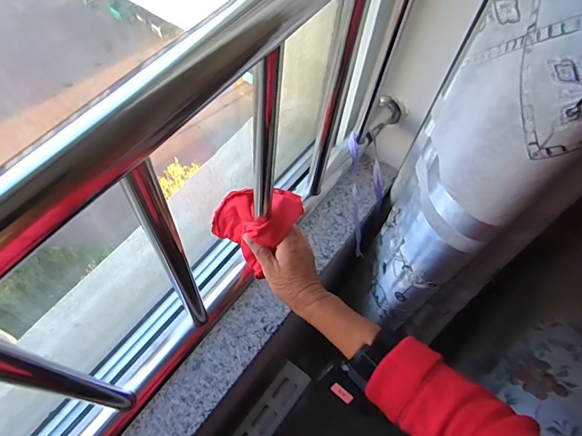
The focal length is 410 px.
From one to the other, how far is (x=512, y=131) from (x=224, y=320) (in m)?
0.476

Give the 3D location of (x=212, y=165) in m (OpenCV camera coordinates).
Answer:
(-0.163, -0.106, 0.828)

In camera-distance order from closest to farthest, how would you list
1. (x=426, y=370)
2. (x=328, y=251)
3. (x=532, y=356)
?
(x=426, y=370) < (x=328, y=251) < (x=532, y=356)

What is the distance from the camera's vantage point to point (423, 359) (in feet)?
1.370

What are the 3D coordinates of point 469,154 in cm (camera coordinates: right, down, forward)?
(19.5, -6.9, 47.4)

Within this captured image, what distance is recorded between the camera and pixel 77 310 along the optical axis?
2.170 feet

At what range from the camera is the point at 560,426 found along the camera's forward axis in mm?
855

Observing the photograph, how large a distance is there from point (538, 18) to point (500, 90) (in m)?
0.068

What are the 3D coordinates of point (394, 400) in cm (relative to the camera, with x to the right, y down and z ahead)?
(10.1, 18.3, 41.6)

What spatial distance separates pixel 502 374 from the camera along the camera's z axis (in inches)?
38.60

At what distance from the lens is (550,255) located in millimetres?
1089

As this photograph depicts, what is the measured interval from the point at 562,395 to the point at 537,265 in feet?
1.106

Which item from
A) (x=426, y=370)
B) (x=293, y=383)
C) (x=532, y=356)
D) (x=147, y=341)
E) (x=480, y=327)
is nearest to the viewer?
(x=426, y=370)

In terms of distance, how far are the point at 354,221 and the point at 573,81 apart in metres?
0.443

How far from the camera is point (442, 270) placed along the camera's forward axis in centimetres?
61.9

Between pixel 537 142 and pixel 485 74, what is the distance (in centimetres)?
9.7

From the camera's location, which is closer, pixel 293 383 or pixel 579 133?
pixel 579 133

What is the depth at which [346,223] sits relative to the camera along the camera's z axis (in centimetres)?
76.6

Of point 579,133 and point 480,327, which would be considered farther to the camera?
point 480,327

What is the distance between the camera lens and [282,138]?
84.9cm

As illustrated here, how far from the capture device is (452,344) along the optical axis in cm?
126.9

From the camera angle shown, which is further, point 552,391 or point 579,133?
point 552,391

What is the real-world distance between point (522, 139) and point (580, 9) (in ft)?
0.370
